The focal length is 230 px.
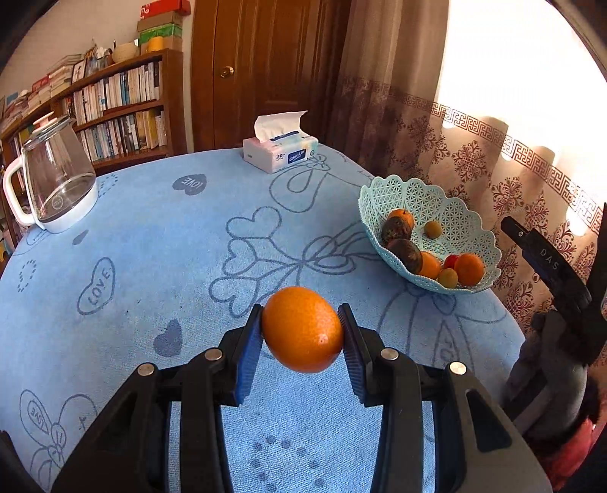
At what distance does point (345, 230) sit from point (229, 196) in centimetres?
18.0

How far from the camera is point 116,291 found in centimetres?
19.8

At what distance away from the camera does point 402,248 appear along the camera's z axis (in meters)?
0.226

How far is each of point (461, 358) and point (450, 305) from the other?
7.0 centimetres

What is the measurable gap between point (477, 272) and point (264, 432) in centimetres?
27.0

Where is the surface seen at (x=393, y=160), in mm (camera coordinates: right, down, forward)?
(409, -394, 921)

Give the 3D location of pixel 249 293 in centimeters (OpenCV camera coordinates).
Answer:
(-5.1, 4.3, 22.6)

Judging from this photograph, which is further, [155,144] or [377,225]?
[155,144]

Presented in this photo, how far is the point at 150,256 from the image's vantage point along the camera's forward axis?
24.0cm

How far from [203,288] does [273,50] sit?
4.228ft

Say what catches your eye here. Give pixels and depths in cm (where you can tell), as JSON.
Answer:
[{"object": "basket", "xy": [467, 224], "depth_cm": 29.9}, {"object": "glass jug", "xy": [57, 182]}, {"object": "tissue pack", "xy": [281, 152], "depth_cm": 39.3}, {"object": "tablecloth", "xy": [159, 266], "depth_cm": 23.3}, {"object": "curtain", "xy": [474, 163], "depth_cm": 55.3}]

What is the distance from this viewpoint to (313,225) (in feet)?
1.022

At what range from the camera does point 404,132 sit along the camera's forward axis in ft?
2.704

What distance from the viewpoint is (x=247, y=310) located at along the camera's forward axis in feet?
0.693

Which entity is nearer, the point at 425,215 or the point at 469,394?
the point at 469,394

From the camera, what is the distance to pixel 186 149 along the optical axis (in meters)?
1.171

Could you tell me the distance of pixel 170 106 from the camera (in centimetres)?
85.1

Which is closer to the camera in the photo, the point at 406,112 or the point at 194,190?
the point at 194,190
